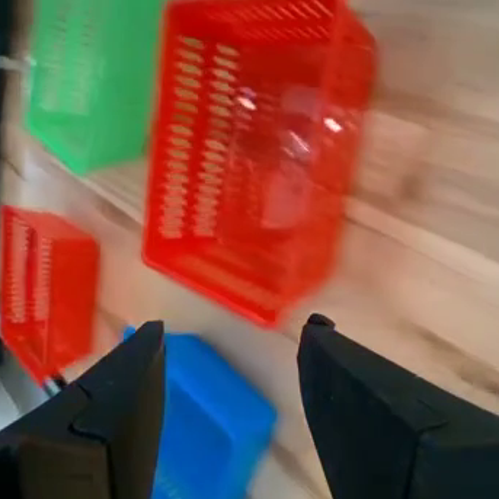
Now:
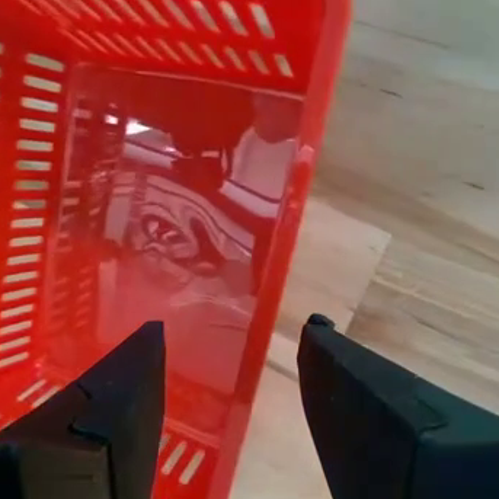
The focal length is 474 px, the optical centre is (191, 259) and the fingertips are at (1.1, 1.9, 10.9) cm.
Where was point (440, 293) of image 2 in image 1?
[461, 163]
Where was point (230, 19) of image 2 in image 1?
[309, 10]
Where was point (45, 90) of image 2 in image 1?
[227, 66]
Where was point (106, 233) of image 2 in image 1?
[260, 148]
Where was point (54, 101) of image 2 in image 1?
[232, 72]
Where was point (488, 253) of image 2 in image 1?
out of view
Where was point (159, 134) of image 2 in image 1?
[291, 85]
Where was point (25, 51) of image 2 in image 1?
[215, 44]
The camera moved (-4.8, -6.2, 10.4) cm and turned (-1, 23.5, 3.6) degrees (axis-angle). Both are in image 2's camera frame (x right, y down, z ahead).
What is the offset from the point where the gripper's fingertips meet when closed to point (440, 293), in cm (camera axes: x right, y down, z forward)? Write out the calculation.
Same point in image 1: (461, 163)
Lens distortion: small
With the camera's turn undone = (461, 163) rotated by (1, -23.5, -3.6) degrees = (237, 158)
Disparity in x = 237 - 440 = -203 px
Pixels from centre = 237 - 191 = 46 px
Depth = (focal length * move right - pixels from centre * move ahead) / disparity = (474 * (-4.8) - 46 * 10.4) / (-203) = (-2275.2 - 478.4) / (-203) = -2753.6 / (-203) = 13.6 cm
Right of the camera = (x - centre x) * depth / focal length = (440 - 191) * 13.6 / 474 = 7.1 cm
Down from the camera = (y - centre y) * depth / focal length = (293 - 259) * 13.6 / 474 = 1.0 cm
From the fingertips = (right, down, depth) - fingertips = (7.1, 1.0, 13.6) - (1.1, 1.9, 10.9) = (6.0, -0.9, 2.7) cm
Is that point where the fingertips would close? no
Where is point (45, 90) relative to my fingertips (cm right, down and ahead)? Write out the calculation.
Same point in image 1: (227, 66)
Lens distortion: too large to triangulate
Depth by eye ≈ 15.9 cm
Right of the camera = (x - centre x) * depth / focal length = (45 - 191) * 15.9 / 474 = -4.9 cm
Down from the camera = (y - centre y) * depth / focal length = (90 - 259) * 15.9 / 474 = -5.7 cm
From the fingertips = (right, down, depth) - fingertips = (-4.9, -5.7, 15.9) - (1.1, 1.9, 10.9) = (-6.0, -7.6, 5.0) cm
Is that point where the fingertips would close? no
